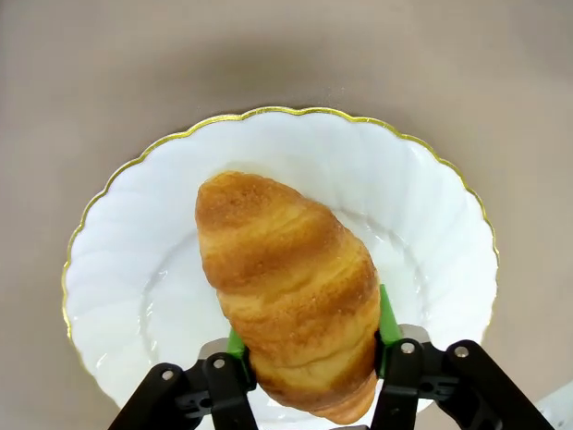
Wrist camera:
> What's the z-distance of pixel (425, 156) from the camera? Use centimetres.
12.0
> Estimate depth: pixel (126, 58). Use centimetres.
10.9
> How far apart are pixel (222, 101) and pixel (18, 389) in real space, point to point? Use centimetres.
26.9
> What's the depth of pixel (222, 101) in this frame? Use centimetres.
12.0
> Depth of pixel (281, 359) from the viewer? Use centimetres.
10.5
